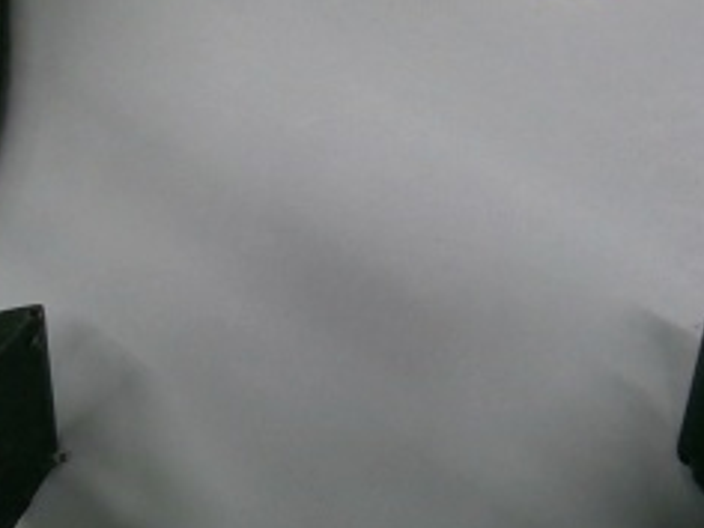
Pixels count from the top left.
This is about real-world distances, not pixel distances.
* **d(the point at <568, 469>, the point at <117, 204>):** 10.5 centimeters.
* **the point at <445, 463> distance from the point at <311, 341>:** 3.4 centimeters.
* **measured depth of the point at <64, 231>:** 13.4 centimeters.
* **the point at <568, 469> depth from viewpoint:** 12.2 centimeters.
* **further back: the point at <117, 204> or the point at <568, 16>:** The point at <568, 16>.
